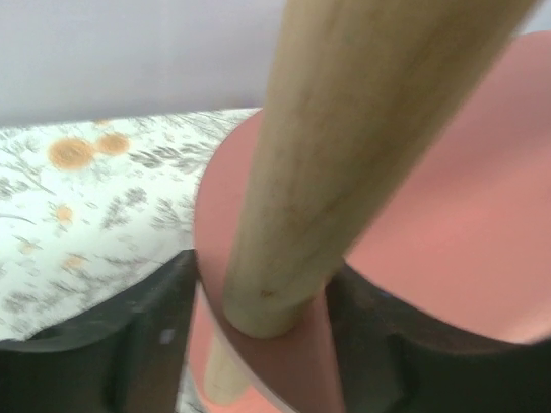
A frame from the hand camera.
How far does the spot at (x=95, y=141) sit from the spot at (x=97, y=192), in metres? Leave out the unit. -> 0.060
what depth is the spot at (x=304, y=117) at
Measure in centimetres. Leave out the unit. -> 6.4
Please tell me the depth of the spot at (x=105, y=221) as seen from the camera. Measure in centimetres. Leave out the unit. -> 35.0
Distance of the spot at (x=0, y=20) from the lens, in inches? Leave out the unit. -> 12.0
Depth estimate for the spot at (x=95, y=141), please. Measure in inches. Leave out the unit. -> 15.4
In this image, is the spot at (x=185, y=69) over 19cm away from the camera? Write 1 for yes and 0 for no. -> 1
